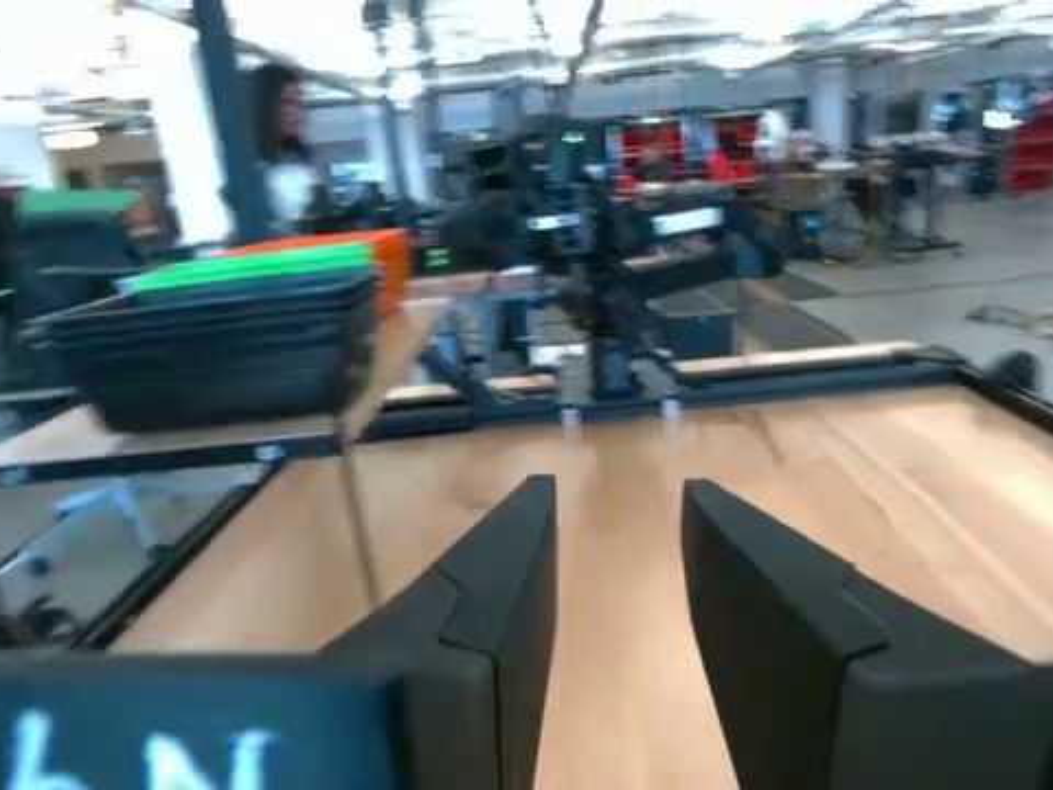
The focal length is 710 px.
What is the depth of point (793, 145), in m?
5.250
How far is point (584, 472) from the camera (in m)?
0.634
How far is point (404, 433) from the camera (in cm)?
77.9
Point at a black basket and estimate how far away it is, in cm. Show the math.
Position in the image: (207, 363)
Edges: (204, 301), (215, 423)
Span in pixels = √((215 − 204)² + (423 − 301)²) = 122 px
Physical span ≈ 6.3 cm
Depth = focal length × physical span / span in pixels = 710 × 6.3 / 122 = 36.7 cm
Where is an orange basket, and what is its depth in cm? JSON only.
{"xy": [389, 242], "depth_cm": 60.4}
